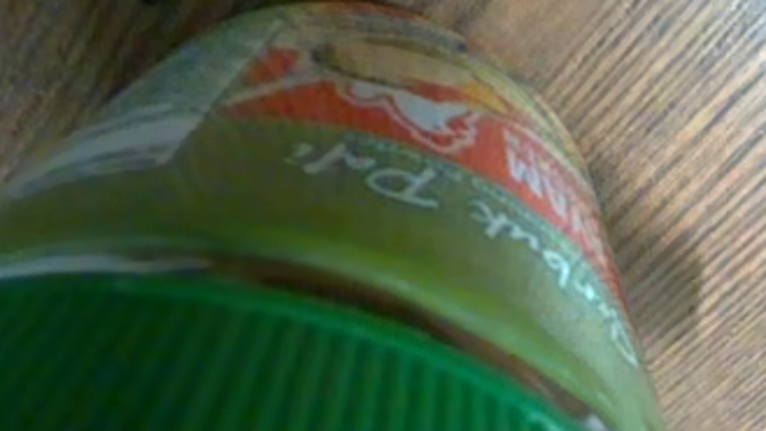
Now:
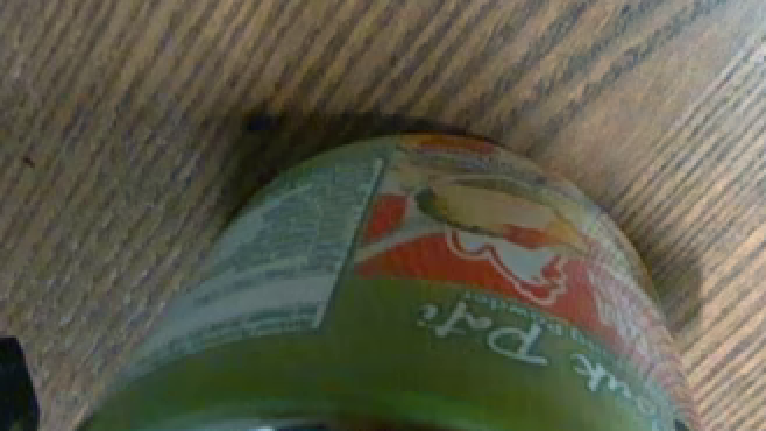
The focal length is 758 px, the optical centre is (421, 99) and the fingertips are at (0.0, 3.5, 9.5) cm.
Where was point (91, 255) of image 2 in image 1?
out of view
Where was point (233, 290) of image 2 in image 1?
[87, 139]
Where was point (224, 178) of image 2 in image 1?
[120, 58]
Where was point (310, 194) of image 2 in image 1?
[197, 54]
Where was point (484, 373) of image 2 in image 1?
[358, 211]
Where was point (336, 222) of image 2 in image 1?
[215, 72]
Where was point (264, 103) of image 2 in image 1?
out of view
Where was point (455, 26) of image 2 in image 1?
out of view
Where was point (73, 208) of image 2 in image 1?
out of view
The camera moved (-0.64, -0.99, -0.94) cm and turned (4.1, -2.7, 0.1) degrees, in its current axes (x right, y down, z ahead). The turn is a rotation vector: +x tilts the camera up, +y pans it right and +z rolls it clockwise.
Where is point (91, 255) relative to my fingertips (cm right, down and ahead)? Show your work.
Match in image 1: out of view, so can't triangulate
Estimated depth ~ 12.1 cm
Right of the camera = (x - centre x) * depth / focal length = (91 - 421) * 12.1 / 758 = -5.3 cm
Down from the camera = (y - centre y) * depth / focal length = (255 - 99) * 12.1 / 758 = 2.5 cm
Offset = (right, down, depth) - fingertips = (-5.3, 2.5, 12.1) - (0.0, 3.5, 9.5) = (-5.3, -1.0, 2.6) cm
If I closed now, would that point be between the fingertips? no
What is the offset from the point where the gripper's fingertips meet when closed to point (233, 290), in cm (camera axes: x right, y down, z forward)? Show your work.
Match in image 1: (87, 139)
Lens distortion: small
Corrected for the turn = (87, 139) rotated by (-4.1, 2.7, -0.1) degrees = (127, 193)
Disparity in x = 127 - 233 = -106 px
Pixels from centre = 127 - 421 = -294 px
Depth = (focal length * move right - pixels from centre * move ahead) / disparity = (758 * (-0.64) - (-294) * (-0.94)) / (-106) = (-485.12 - 276.36) / (-106) = -761.48 / (-106) = 7.2 cm
Right of the camera = (x - centre x) * depth / focal length = (233 - 421) * 7.2 / 758 = -1.8 cm
Down from the camera = (y - centre y) * depth / focal length = (290 - 99) * 7.2 / 758 = 1.8 cm
Offset = (right, down, depth) - fingertips = (-1.8, 1.8, 7.2) - (0.0, 3.5, 9.5) = (-1.8, -1.7, -2.3) cm
If I closed now, would that point be between the fingertips? no
